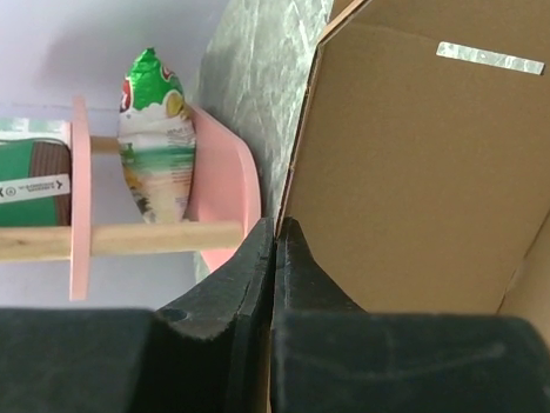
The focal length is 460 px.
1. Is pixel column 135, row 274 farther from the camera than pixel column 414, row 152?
Yes.
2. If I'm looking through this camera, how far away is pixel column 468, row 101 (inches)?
6.0 inches.
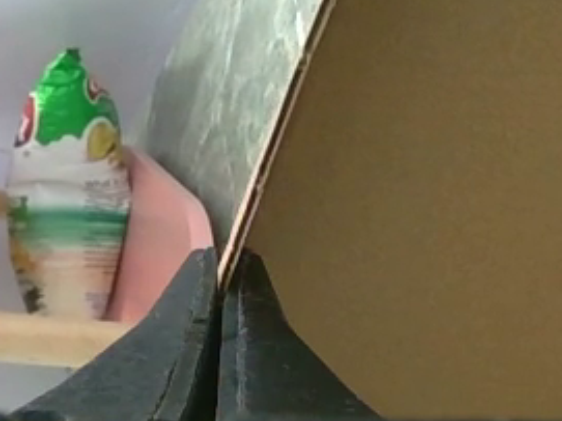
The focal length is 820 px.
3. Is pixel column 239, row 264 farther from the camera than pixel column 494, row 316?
No.
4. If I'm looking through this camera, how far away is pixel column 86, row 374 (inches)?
3.6 inches.
